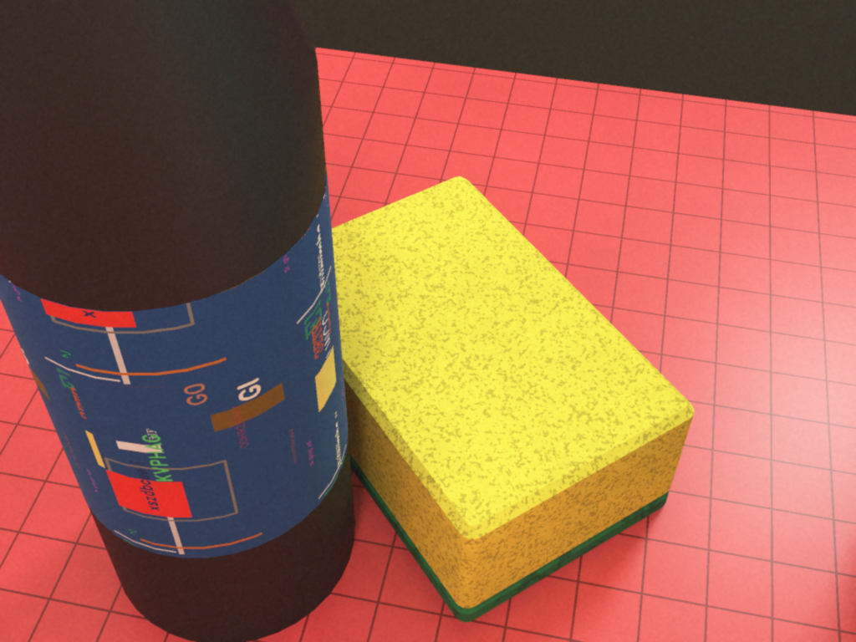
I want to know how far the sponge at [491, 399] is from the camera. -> approximately 25cm
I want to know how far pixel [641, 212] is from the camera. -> approximately 35cm
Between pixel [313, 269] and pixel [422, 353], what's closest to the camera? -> pixel [313, 269]
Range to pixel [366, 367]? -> approximately 25cm
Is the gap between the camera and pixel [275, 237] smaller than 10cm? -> no
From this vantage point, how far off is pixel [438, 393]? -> approximately 25cm
